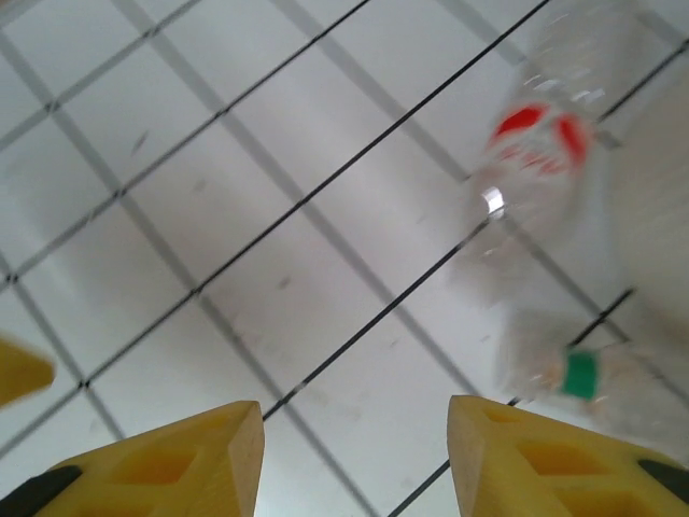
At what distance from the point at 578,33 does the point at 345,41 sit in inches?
7.21

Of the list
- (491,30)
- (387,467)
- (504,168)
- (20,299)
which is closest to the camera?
(504,168)

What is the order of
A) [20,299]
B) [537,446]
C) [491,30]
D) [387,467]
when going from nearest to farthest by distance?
[537,446], [387,467], [20,299], [491,30]

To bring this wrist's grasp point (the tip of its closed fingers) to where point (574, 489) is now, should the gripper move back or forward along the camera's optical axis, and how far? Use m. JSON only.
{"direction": "back", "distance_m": 0.036}

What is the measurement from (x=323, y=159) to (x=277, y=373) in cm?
15.8

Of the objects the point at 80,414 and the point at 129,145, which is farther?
the point at 129,145

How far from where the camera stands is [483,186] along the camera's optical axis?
257 mm

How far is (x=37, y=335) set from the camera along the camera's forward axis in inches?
11.99

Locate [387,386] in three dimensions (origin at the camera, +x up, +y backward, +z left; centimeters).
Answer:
(-8.2, -28.5, -2.9)

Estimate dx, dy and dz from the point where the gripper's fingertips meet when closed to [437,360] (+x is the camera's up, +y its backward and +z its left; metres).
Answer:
(-0.031, -0.193, -0.061)

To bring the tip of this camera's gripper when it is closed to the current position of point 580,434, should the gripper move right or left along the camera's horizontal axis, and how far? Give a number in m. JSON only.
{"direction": "right", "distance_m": 0.037}

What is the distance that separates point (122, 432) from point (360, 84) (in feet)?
1.00

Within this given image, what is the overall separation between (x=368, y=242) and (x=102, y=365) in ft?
0.68

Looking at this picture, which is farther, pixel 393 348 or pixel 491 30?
pixel 491 30

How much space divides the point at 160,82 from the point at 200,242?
0.463 feet

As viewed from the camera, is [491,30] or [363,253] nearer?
[363,253]

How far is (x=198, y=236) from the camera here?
313 millimetres

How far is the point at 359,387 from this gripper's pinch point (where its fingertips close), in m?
0.20

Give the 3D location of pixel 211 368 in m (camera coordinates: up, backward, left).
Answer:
(-0.073, -0.293, 0.092)

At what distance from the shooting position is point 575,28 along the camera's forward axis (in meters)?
0.33

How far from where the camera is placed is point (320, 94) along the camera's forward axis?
331 mm

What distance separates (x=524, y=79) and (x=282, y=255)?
229 millimetres

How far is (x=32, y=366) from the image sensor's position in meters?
0.20

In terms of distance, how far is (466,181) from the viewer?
1.020 feet

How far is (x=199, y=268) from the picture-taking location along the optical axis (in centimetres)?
30.8

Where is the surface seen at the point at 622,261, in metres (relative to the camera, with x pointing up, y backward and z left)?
(0.001, -0.285, -0.188)

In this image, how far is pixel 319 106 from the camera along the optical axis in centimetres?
32.9
